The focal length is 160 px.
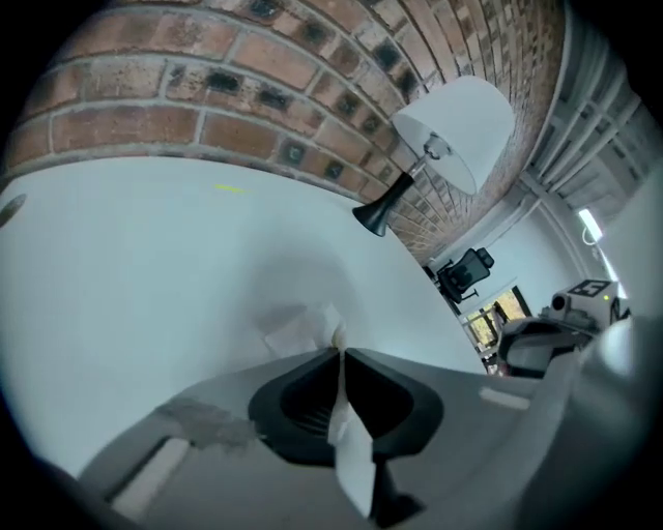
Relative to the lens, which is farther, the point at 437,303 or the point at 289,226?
the point at 437,303

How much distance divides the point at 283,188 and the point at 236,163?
0.298ft

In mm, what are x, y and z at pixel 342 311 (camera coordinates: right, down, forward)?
(7, 37, 140)

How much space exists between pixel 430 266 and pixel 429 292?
3079mm

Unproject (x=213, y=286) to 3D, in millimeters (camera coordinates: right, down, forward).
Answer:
(-80, 10, 89)

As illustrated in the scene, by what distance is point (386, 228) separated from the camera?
411 millimetres

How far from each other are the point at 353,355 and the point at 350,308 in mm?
55

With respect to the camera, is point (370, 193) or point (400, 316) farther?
point (370, 193)

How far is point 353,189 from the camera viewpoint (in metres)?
0.38

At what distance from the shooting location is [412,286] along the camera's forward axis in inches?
10.50

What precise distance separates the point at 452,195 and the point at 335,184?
0.78 meters

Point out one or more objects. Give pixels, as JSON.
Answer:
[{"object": "brick wall", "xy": [207, 92]}, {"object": "lamp", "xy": [456, 129]}]

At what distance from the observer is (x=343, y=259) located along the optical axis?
0.19 metres

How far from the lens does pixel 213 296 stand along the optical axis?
8.6cm

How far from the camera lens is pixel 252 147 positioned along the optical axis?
0.623 ft

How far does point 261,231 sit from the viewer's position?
5.69 inches

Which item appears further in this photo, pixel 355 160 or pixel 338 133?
pixel 355 160

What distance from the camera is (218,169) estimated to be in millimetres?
166
